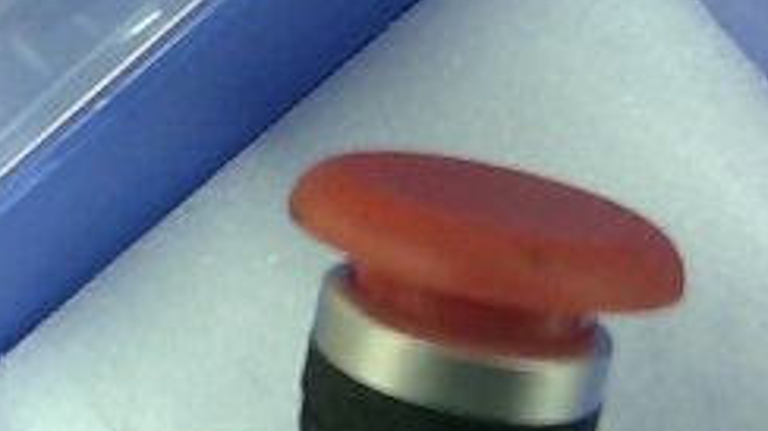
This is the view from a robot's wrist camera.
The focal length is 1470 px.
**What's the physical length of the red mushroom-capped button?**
0.039 metres.

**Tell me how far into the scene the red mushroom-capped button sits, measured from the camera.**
0.144 metres.

